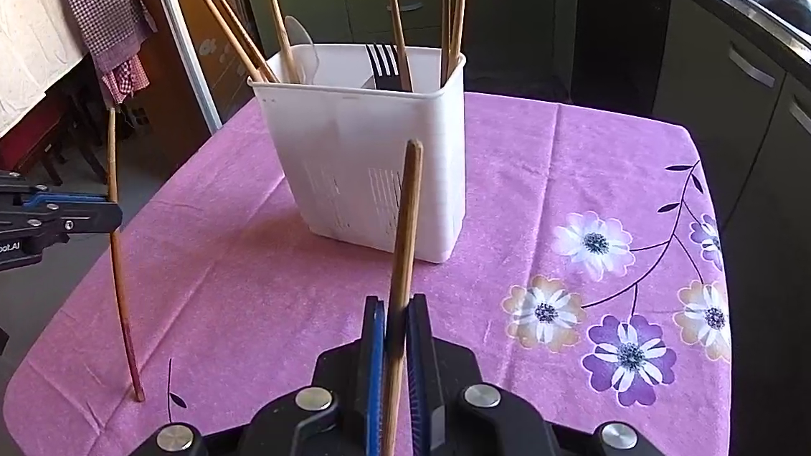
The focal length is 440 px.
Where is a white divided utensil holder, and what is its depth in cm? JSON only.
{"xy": [341, 133], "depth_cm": 28.6}
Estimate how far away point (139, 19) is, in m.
1.180
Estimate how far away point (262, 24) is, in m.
1.745
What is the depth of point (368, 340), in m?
0.101
